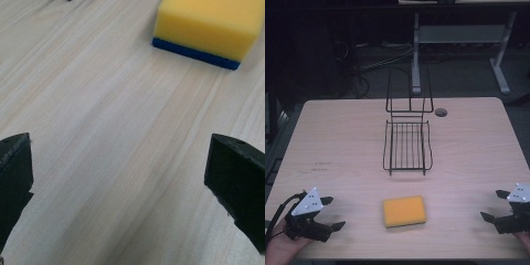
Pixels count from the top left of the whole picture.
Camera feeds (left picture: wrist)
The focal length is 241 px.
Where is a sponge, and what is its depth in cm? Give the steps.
Location: (211, 29)
Edge pixels: (157, 16), (258, 37)
Apparent span = √((258 - 157)² + (37 - 16)²) = 103 px
Physical span ≈ 6.8 cm
Distance = focal length · physical span / apparent span = 241 · 6.8 / 103 = 15.9 cm
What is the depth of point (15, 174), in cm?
8.1
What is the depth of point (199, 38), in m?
0.172
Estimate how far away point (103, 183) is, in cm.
14.5
